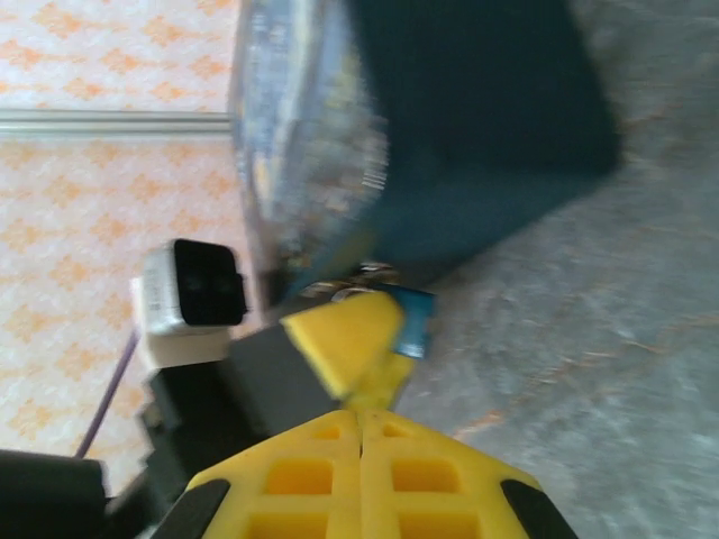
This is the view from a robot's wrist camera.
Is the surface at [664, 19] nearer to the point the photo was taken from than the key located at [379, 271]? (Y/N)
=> Y
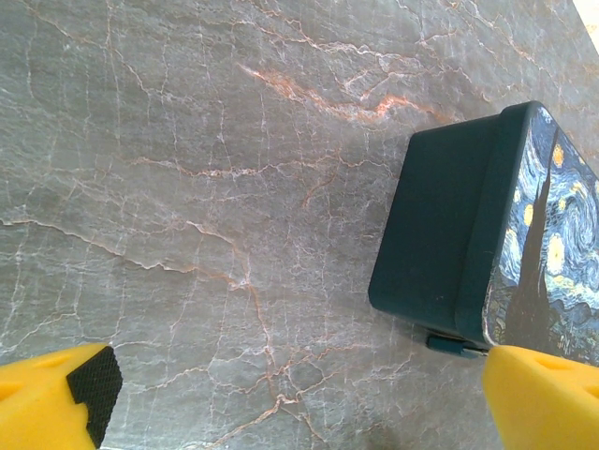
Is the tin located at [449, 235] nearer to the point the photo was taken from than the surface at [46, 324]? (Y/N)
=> N
